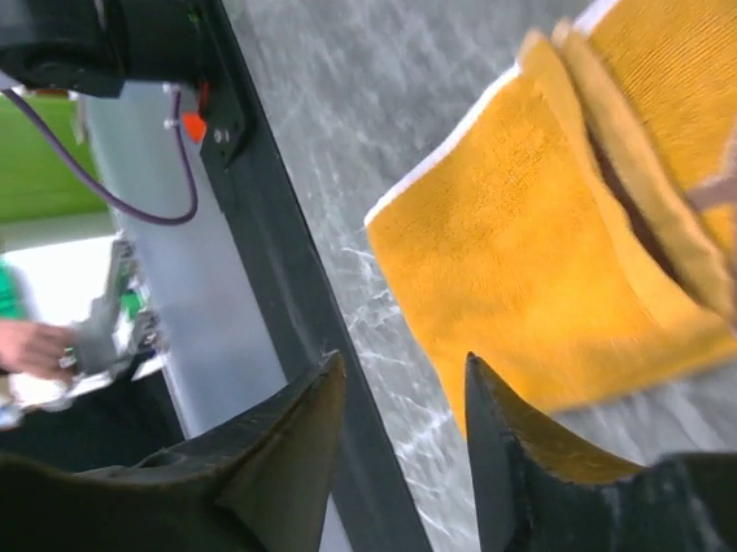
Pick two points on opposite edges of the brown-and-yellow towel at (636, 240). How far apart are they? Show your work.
Physical span ≈ 12.8 cm
Opposite edges: (566, 25), (680, 373)
Span in pixels = √((680 - 566)² + (373 - 25)²) = 366 px
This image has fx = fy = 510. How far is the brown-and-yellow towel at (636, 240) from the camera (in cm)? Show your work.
Depth = focal length × physical span / span in pixels = 510 × 12.8 / 366 = 17.8 cm
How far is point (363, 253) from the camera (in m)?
0.321
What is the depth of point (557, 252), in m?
0.195
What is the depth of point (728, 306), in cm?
15.9
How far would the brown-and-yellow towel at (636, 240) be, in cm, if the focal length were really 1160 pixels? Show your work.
Depth = focal length × physical span / span in pixels = 1160 × 12.8 / 366 = 40.6 cm
